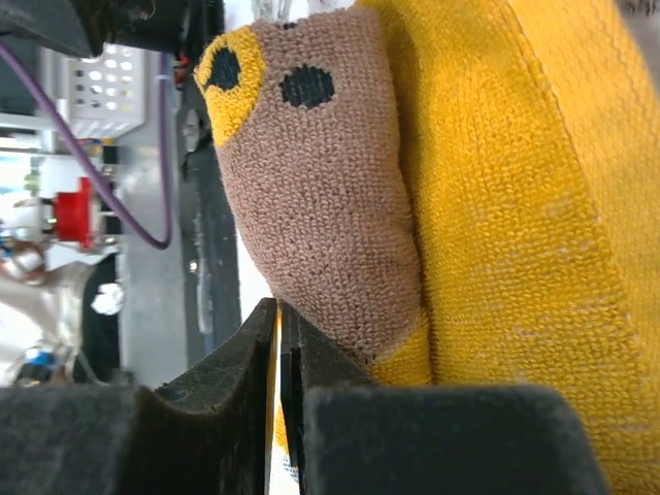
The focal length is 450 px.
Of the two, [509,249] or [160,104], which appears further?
[160,104]

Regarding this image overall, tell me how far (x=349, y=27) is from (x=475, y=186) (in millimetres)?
48

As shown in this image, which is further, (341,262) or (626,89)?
(341,262)

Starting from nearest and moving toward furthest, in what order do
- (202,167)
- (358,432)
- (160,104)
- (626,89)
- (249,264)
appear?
(358,432), (626,89), (249,264), (202,167), (160,104)

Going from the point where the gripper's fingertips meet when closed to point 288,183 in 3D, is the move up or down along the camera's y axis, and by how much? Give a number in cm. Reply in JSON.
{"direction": "up", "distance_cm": 3.5}

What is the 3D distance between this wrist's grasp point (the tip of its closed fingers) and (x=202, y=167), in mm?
204

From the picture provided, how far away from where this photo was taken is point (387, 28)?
124mm

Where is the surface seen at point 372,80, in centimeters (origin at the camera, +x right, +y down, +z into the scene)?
(1.0, -4.0, 10.9)

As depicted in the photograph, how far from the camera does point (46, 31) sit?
0.260 ft

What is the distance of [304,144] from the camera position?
0.11 m

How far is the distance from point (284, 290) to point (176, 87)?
29.7 centimetres

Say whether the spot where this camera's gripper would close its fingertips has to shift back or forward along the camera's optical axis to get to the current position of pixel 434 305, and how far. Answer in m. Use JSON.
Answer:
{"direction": "back", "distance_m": 0.033}

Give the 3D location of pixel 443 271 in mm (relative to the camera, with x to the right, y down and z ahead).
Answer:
(28, 6, 112)

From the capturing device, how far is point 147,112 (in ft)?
1.61

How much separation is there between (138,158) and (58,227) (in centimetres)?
49.5

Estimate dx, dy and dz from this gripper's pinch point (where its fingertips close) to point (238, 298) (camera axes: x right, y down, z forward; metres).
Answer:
(-0.040, 0.012, 0.121)

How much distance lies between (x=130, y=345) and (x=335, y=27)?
2.133 feet

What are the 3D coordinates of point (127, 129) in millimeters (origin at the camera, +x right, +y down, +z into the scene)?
(-259, -150, 554)

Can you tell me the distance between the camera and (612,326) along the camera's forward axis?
0.279 ft

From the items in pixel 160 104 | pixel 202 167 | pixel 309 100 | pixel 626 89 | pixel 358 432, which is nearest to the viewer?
pixel 358 432

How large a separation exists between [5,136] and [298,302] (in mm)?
2265

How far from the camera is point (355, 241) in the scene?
10.8 cm

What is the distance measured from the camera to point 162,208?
43.8cm

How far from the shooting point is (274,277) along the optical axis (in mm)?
116

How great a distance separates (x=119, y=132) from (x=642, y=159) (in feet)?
2.02

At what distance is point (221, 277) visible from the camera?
294 millimetres

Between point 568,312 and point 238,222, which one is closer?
point 568,312
